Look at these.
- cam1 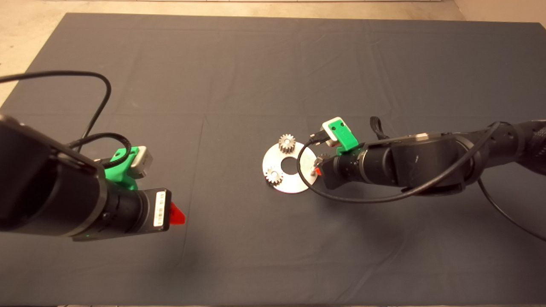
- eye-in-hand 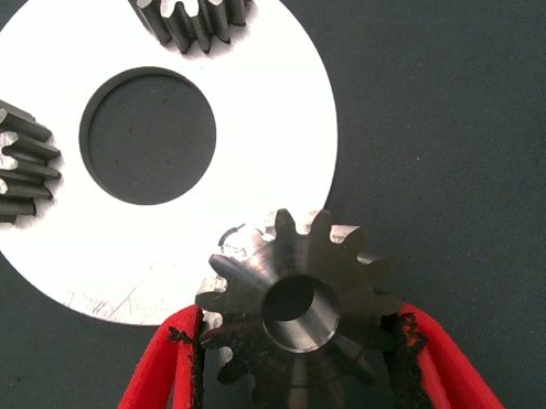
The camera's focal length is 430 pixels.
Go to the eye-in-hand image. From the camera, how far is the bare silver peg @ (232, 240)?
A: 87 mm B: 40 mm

A

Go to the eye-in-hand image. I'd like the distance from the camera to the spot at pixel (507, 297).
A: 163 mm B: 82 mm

A

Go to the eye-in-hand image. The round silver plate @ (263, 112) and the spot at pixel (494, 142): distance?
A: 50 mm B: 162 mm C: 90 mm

C

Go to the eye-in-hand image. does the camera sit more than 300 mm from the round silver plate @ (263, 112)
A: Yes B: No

B

